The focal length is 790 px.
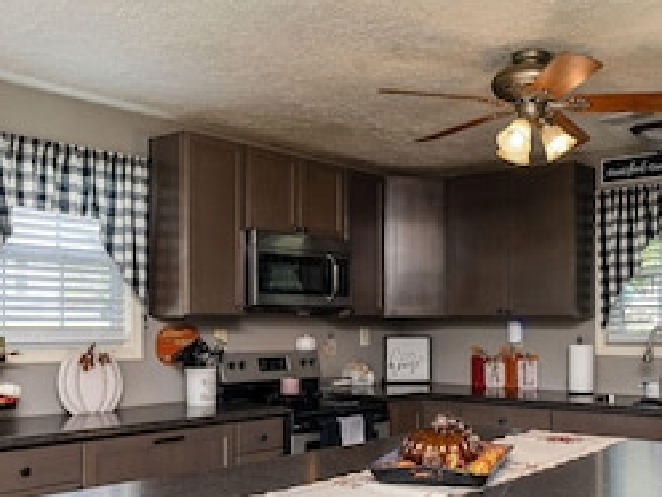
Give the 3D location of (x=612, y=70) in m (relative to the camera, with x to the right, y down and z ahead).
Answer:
(1.16, -0.71, 3.22)

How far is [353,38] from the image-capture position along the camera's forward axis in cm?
306

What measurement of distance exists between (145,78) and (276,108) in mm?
662

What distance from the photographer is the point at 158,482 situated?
6.54ft

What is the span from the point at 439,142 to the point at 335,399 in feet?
5.20

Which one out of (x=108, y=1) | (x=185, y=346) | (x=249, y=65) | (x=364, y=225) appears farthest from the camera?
(x=364, y=225)

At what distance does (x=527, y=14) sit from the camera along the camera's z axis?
2728 mm

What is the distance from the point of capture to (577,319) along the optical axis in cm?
467

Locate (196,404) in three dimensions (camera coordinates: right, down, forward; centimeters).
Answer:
(-65, 79, 395)

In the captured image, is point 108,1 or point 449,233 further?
point 449,233

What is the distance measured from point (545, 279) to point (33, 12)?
2979 mm

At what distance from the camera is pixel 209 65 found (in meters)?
3.43

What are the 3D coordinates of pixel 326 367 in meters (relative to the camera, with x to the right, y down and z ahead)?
(-0.01, 0.78, 5.09)

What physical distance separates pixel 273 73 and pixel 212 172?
0.81 meters

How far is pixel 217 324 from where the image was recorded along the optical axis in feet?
14.6

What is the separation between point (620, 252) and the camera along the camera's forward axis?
4.50m

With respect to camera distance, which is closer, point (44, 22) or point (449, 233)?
point (44, 22)

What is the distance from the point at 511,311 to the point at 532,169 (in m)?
0.86

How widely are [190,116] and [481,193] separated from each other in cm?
186

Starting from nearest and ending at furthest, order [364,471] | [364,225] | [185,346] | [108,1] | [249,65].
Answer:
[364,471], [108,1], [249,65], [185,346], [364,225]

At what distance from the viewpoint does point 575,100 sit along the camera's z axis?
2.67 metres

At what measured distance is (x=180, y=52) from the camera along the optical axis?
3280mm

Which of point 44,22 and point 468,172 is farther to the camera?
point 468,172
